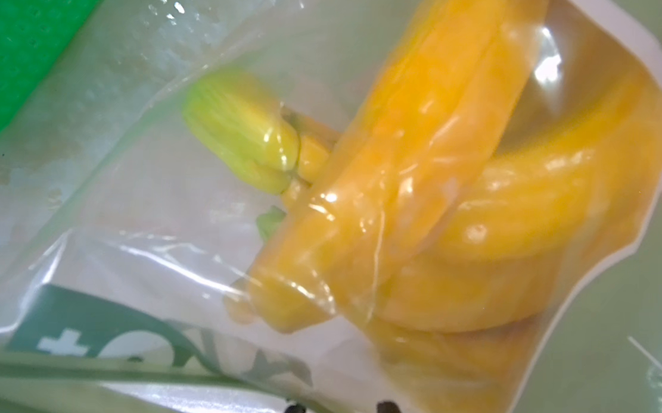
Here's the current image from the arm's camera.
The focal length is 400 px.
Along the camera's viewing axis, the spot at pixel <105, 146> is 20.4 centimeters out.
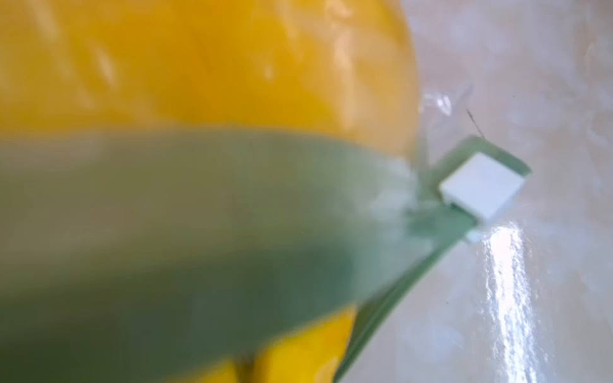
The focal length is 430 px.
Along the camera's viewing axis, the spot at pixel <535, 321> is 16.1 centimeters out.
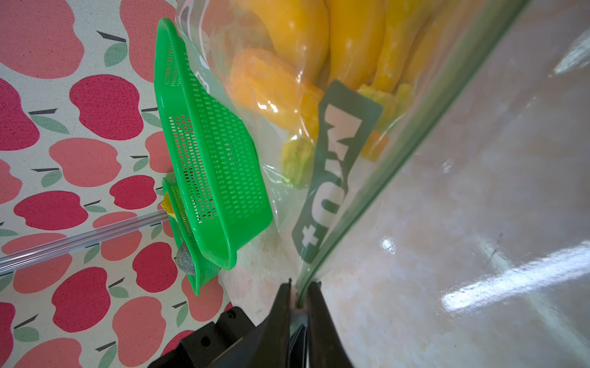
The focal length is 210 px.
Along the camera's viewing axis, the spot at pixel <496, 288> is 14.4 centimeters out.
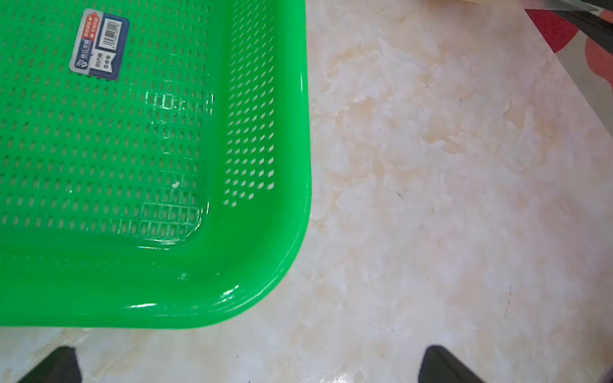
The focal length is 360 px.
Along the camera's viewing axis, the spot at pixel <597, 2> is 29.7 centimeters out.
